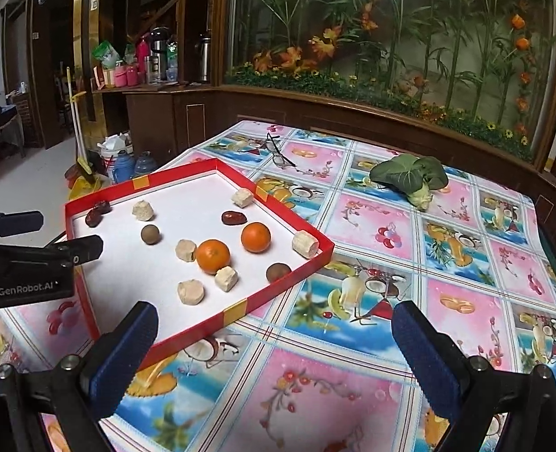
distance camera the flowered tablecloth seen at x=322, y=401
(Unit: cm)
18.0

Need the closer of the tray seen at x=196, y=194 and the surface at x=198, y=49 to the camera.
tray seen at x=196, y=194

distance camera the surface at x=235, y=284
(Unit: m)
0.263

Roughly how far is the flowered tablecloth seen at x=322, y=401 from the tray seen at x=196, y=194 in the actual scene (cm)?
30.7

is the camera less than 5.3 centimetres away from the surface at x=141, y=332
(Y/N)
N

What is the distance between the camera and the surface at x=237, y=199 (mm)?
356

